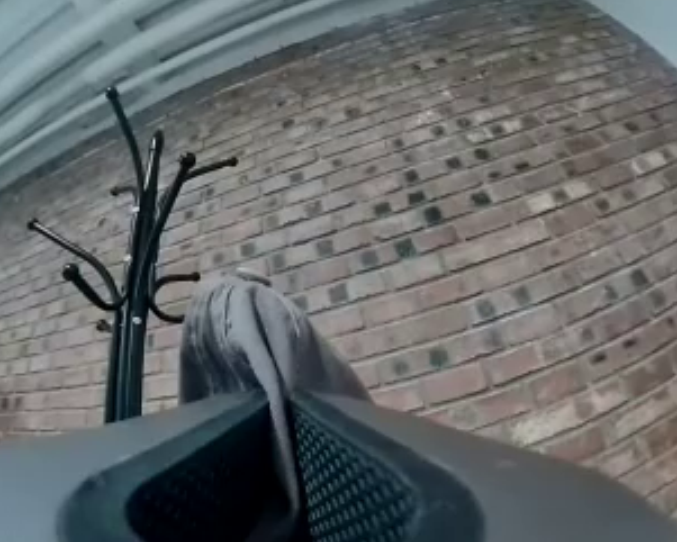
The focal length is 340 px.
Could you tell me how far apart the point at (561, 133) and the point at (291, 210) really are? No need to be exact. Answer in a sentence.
Measured in 3D, the distance from the point at (561, 133) to the point at (291, 210) is 741 mm.
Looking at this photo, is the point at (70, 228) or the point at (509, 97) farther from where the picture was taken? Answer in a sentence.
Between the point at (70, 228) and the point at (509, 97), the object deeper in the scene is the point at (70, 228).
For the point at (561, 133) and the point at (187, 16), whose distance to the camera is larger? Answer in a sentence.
Depth comparison of the point at (561, 133) and the point at (187, 16): the farther is the point at (187, 16).
